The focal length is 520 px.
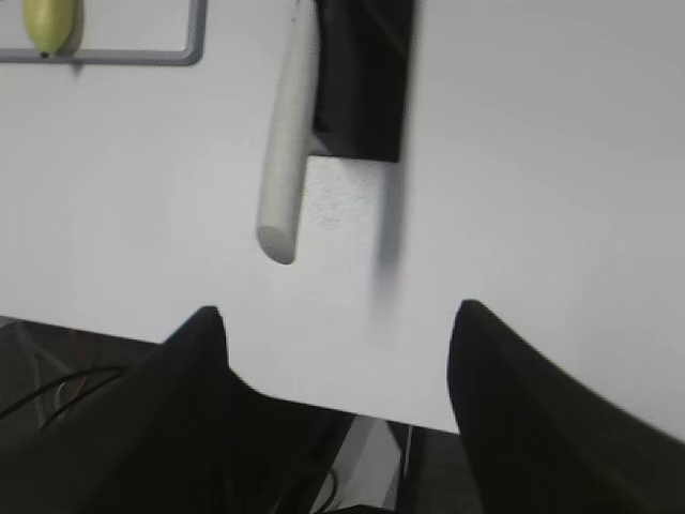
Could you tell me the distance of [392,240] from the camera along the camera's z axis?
377 millimetres

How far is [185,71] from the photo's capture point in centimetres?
41.7

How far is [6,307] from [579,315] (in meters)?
0.442

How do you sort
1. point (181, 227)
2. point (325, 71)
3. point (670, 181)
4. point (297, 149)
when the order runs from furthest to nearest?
point (181, 227), point (670, 181), point (325, 71), point (297, 149)

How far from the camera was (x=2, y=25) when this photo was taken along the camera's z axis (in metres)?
0.447

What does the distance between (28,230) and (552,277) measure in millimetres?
409

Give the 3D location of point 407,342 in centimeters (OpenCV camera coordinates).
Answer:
(4.4, 7.4, 37.1)

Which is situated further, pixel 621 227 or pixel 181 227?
pixel 181 227

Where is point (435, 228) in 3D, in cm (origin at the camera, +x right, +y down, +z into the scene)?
(6.4, -0.6, 37.1)

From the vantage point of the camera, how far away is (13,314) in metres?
0.435

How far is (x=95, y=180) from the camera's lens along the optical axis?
0.426m

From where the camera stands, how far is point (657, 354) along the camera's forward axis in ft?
1.116

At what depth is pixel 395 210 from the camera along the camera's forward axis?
0.378 metres

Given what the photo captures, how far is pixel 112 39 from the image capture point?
0.426 m

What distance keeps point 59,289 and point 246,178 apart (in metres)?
0.180

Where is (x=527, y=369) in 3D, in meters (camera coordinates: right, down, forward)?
(0.030, 0.021, 0.086)

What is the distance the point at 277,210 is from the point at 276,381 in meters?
0.191

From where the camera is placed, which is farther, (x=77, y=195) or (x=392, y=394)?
(x=77, y=195)

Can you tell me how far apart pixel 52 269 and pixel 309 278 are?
0.705ft

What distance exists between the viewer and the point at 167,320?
16.04 inches

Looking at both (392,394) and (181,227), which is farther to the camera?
(181,227)

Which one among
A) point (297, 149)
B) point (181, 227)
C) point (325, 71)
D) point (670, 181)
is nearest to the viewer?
point (297, 149)
